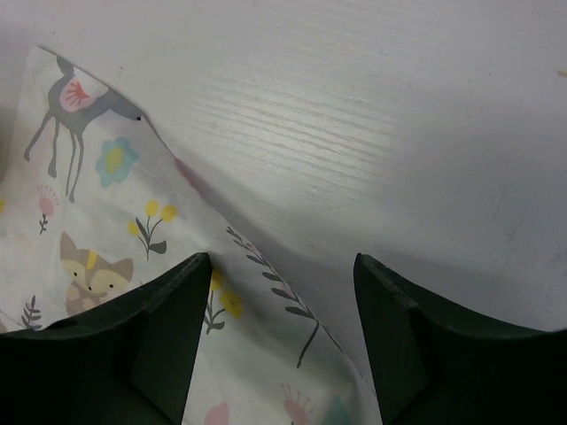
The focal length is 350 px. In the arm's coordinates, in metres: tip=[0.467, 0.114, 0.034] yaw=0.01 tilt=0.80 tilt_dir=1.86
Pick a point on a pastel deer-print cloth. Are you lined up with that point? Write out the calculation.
Pastel deer-print cloth: pixel (103, 210)
Where the gripper would land if it went straight down: (295, 248)
Offset right in the picture ≈ -0.112 m
Offset up in the picture ≈ 0.017 m
Picture right, in the arm's axes = (cos(yaw), sin(yaw)) = (cos(0.01), sin(0.01)) = (1.000, 0.010)
Picture up, in the arm's axes = (-sin(yaw), cos(yaw)) = (-0.010, 1.000)
Move = offset right * picture right + offset up * picture up = -0.112 * (1.000, 0.010) + 0.017 * (-0.010, 1.000) = (-0.112, 0.016) m
Target = tip + move = (0.467, 0.114) + (-0.112, 0.016) = (0.355, 0.130) m
Length of the move = sqrt((-0.112)^2 + 0.016^2) = 0.113 m
Lined up (within 0.02 m)? 0.113 >= 0.02, so no
